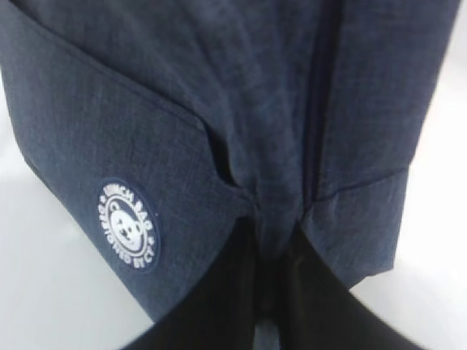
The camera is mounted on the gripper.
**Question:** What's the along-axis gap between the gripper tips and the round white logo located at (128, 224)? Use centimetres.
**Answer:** 2.5 centimetres

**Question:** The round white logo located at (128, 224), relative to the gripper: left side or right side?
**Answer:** left

